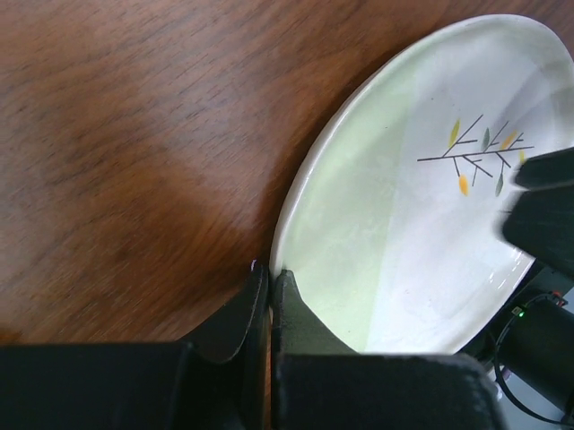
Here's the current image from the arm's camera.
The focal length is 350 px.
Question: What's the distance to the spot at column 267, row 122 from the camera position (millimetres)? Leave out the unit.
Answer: 125

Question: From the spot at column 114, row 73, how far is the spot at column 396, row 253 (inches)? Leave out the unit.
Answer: 6

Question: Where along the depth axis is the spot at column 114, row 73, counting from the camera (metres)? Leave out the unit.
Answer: 0.10

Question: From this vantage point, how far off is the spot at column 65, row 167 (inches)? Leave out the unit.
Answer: 4

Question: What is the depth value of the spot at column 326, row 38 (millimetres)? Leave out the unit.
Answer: 122

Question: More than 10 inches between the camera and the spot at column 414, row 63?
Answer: No

